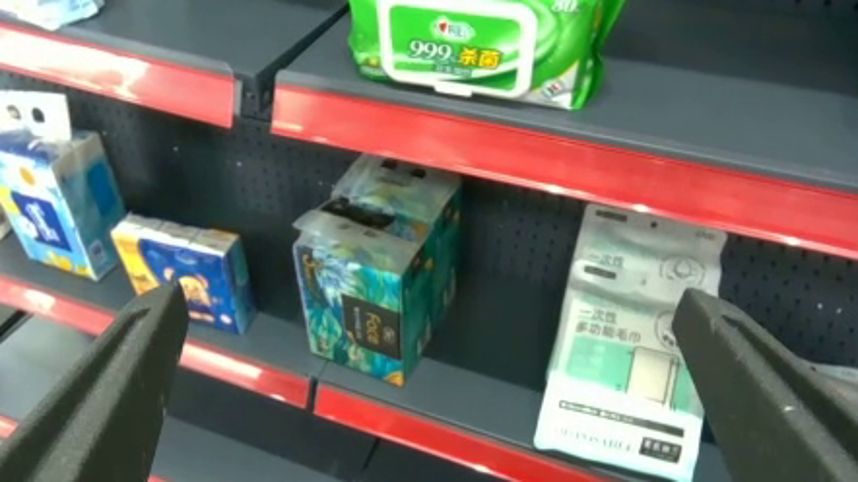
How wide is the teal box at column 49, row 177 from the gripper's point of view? 14.4 cm
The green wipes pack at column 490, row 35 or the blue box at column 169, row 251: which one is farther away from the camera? The blue box
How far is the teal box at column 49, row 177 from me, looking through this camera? 75.9 cm
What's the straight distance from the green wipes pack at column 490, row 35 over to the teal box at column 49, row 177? 57.6 cm
